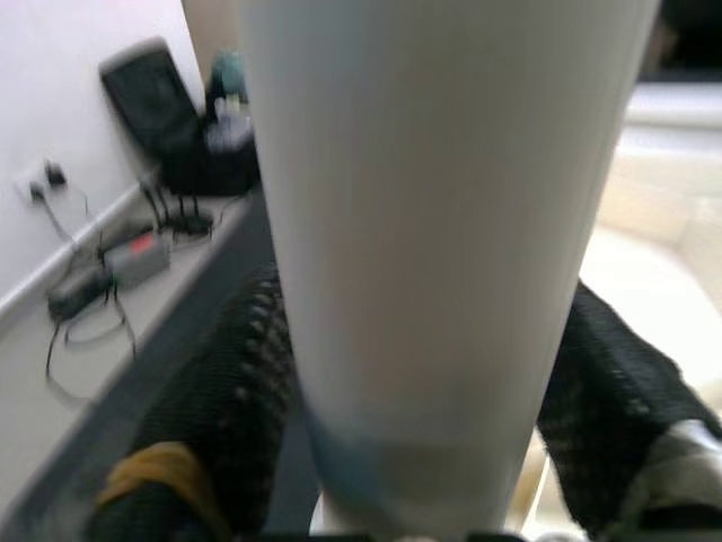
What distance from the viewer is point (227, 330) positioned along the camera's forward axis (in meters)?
0.07

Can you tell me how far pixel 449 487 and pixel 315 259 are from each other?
38mm

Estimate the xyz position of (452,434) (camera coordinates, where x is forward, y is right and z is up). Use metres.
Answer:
(0.060, 0.012, -0.022)

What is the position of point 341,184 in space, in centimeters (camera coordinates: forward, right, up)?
(5.2, -0.2, 0.9)

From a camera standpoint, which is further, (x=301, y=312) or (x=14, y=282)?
(x=14, y=282)

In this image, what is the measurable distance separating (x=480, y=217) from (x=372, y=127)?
0.02 m

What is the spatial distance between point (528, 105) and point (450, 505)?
0.06 metres

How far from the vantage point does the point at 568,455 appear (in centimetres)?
6.6

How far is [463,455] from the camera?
2.44 inches

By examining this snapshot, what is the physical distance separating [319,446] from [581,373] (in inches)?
1.57

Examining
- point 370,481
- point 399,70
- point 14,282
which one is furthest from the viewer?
point 14,282

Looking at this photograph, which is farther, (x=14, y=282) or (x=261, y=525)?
(x=14, y=282)

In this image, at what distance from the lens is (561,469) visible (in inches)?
2.66

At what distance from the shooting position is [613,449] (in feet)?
0.19

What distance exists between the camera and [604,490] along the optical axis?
0.198 ft

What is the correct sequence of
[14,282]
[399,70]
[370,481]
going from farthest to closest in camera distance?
1. [14,282]
2. [370,481]
3. [399,70]

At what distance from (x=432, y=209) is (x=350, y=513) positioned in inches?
2.04

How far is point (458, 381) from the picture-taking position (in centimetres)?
5.6

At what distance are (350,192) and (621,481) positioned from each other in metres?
0.05

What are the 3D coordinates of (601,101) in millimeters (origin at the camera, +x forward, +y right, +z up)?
(49, 26, 18)

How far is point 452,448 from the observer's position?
6.1cm

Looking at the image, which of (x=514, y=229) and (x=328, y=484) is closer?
(x=514, y=229)

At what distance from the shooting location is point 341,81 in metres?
0.05
